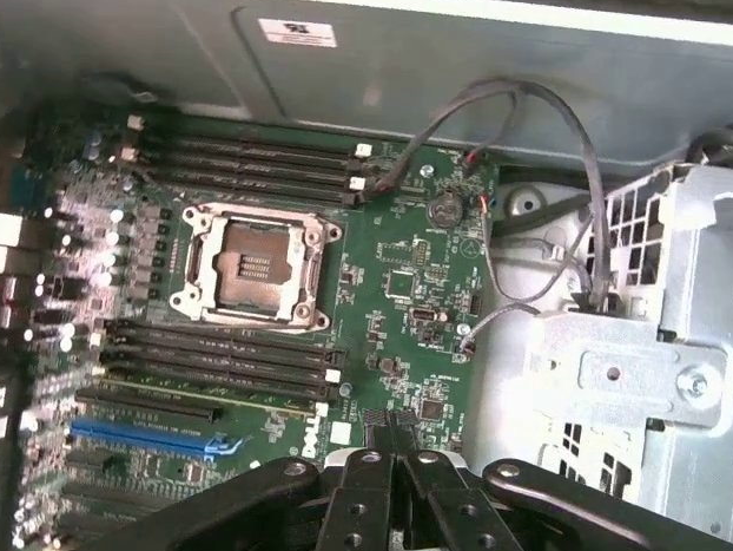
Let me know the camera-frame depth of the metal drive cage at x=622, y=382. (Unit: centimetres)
20.5 cm
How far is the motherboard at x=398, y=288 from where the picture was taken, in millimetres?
290 mm
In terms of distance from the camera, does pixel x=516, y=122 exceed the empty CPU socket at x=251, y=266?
No
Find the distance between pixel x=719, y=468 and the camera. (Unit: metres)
0.203 m
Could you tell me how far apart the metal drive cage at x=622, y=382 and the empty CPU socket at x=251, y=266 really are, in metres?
0.213 m
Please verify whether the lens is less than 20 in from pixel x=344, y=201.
Yes
